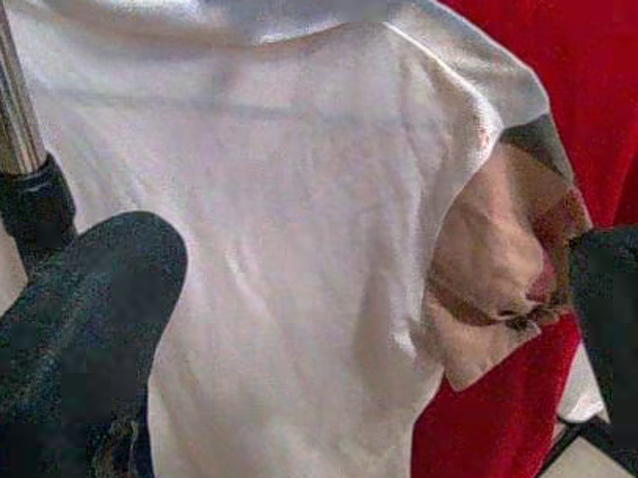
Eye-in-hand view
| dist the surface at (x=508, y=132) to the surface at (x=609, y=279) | 24 cm. |
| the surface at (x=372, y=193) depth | 34 cm. |
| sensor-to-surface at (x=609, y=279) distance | 9 cm. |
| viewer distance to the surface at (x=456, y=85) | 30 cm. |
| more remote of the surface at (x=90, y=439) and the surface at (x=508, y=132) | The surface at (x=508, y=132). |
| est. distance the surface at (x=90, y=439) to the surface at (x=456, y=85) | 26 cm. |
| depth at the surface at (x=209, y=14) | 27 cm. |
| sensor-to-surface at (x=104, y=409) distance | 8 cm. |
